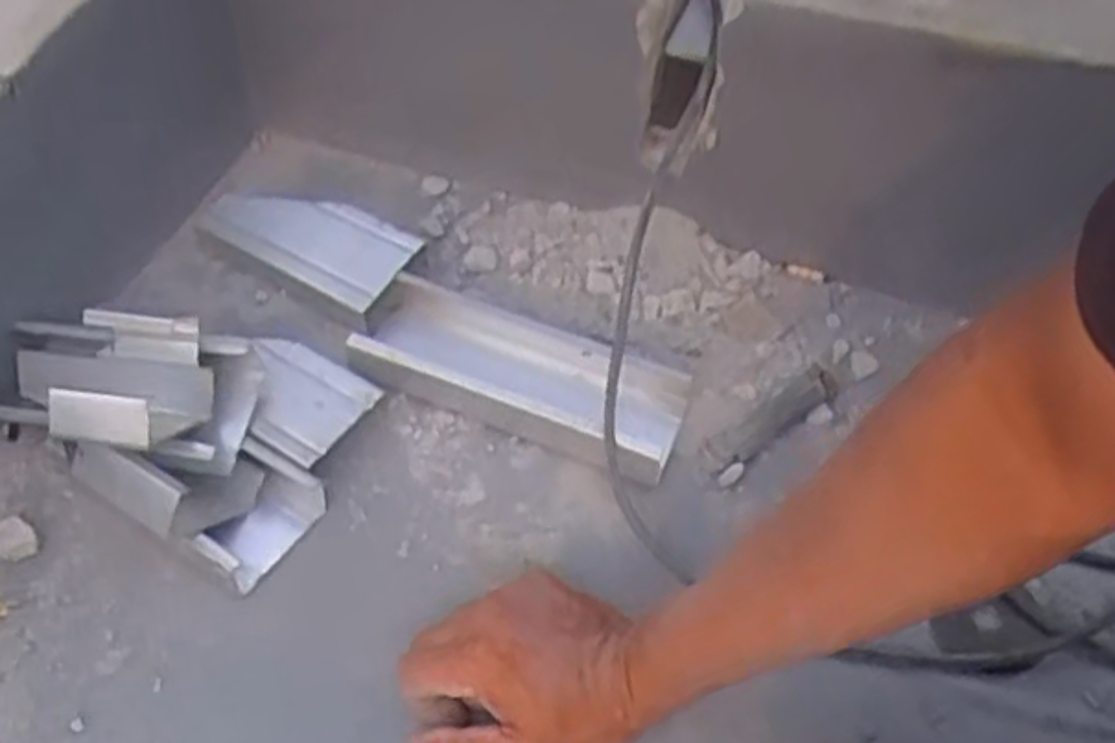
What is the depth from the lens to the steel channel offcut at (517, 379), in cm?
71.6
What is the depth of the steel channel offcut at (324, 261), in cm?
78.2
